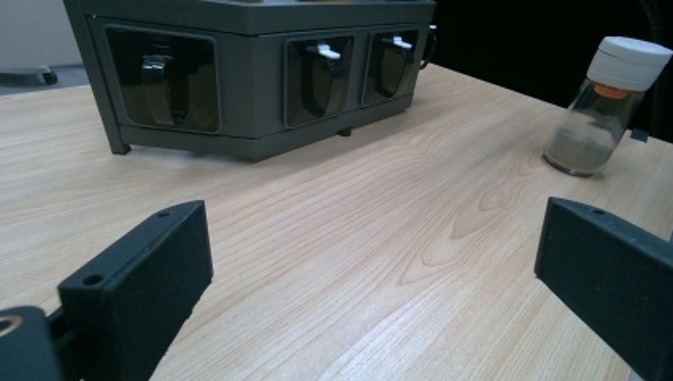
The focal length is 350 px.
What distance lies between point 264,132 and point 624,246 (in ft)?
1.078

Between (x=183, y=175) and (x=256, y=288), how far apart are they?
0.168 meters

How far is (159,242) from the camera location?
0.071 m

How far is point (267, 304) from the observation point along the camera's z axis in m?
0.237

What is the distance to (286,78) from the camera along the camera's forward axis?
0.345 meters

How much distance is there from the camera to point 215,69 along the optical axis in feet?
1.031

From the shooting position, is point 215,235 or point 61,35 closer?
point 215,235

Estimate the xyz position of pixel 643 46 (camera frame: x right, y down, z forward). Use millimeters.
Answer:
(328, -155, 367)

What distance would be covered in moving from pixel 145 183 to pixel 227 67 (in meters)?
0.137

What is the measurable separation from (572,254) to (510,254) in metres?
0.238

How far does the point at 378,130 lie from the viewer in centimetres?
48.6

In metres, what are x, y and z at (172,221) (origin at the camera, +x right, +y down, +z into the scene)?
(-0.038, 0.007, 0.079)

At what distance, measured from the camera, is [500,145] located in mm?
493

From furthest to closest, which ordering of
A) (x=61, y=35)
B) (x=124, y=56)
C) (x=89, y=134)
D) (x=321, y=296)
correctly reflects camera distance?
1. (x=61, y=35)
2. (x=89, y=134)
3. (x=124, y=56)
4. (x=321, y=296)

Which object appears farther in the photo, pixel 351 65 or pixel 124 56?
pixel 351 65

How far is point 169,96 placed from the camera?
12.38 inches

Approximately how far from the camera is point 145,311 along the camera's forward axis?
0.216ft
